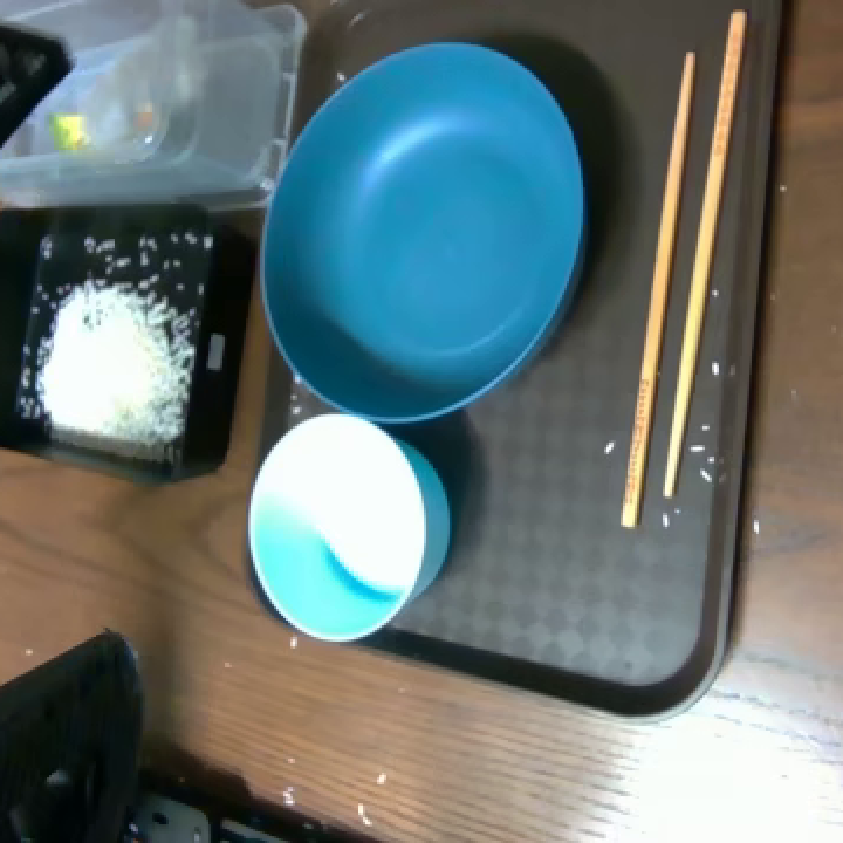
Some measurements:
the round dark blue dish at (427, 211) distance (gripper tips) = 0.383 metres.
